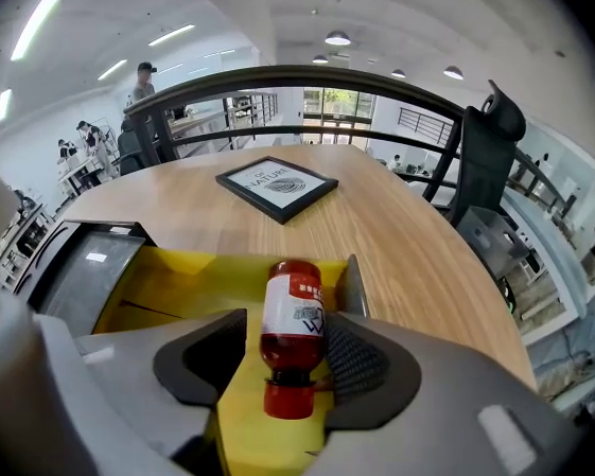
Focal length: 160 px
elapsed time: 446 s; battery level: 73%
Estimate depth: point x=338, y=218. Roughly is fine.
23 centimeters

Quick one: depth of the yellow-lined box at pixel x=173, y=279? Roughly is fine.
15 centimeters

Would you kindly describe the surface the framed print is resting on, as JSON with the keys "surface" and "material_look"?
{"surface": "table", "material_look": "light wood"}

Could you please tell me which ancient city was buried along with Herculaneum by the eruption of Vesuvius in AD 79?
Pompeii

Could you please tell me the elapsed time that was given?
The elapsed time is 446 s.

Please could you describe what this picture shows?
A gripper holds a red bottle with a white label upside down over a yellow-lined container, with a wooden table, a framed print and a bright open workspace with people beyond.

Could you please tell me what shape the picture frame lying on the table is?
Rectangular

